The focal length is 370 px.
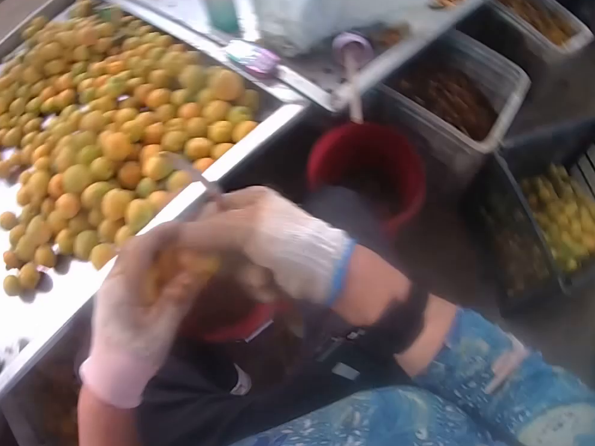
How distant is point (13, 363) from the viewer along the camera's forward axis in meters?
0.42

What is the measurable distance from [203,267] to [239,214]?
51 millimetres

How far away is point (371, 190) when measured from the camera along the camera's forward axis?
0.98 metres

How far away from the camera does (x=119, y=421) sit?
0.23 m

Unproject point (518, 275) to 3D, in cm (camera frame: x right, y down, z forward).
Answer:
(53.3, 11.7, 77.0)

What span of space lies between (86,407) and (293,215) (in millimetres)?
224

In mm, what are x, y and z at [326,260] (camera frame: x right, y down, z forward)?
(21, 27, 271)

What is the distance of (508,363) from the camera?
0.819 feet

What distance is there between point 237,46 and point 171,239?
1.513 ft

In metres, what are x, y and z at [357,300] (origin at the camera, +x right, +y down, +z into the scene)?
(0.047, 0.059, 0.281)

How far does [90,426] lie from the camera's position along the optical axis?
0.737 ft

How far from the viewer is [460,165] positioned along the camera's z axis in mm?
825

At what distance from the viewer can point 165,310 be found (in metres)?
0.26

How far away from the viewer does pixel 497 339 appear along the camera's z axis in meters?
0.26

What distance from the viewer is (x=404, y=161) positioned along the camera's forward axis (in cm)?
89.6

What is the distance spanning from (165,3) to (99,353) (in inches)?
35.66
